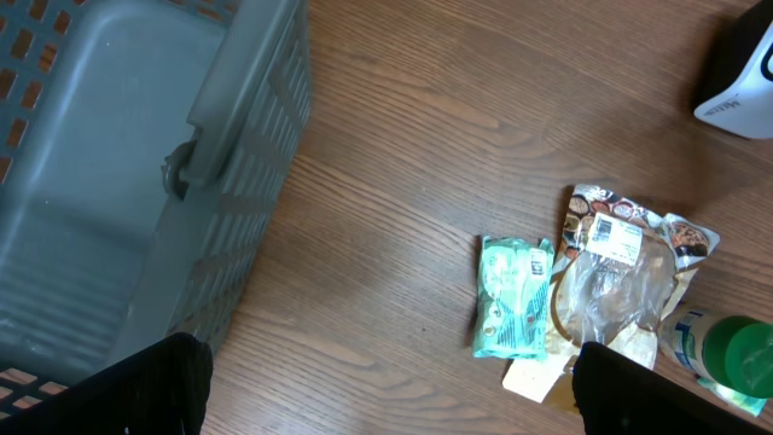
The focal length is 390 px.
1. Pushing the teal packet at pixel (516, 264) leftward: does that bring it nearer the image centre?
yes
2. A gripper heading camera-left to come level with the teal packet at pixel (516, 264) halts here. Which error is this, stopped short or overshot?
overshot
